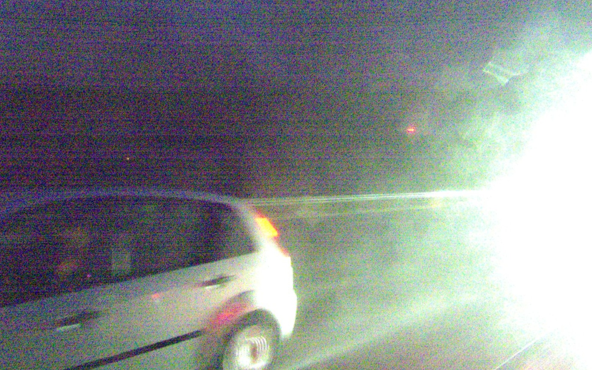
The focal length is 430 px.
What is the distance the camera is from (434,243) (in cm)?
1010

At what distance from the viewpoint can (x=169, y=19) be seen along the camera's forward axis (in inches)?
51.1

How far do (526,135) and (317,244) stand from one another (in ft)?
189

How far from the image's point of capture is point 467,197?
29504 millimetres

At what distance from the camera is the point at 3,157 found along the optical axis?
16.5 meters

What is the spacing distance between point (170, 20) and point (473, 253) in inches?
348

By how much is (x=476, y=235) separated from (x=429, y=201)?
15.4 metres

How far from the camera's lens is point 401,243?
32.5 feet

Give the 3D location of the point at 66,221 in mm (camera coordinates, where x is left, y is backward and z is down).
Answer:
(1385, -2476, 217)

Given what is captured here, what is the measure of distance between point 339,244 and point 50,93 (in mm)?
13809

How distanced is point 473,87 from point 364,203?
74.7ft

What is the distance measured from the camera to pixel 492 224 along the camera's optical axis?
47.6 feet

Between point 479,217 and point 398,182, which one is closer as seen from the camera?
point 479,217

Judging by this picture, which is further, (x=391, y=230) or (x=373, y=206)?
(x=373, y=206)

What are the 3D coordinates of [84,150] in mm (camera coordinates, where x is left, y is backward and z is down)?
(8553, -16557, -1326)

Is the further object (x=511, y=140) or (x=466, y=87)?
(x=511, y=140)

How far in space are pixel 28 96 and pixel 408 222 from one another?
14.6 meters

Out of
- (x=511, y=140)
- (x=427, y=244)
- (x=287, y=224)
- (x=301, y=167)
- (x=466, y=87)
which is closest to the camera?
(x=427, y=244)

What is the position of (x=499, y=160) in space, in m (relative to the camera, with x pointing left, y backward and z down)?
(-21.12, -46.47, -2.41)

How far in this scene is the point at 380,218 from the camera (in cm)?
1565

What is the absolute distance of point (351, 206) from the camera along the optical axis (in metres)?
21.1

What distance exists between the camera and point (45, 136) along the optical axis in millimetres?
16534

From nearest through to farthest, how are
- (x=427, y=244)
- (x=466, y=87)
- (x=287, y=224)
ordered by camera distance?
(x=427, y=244)
(x=287, y=224)
(x=466, y=87)
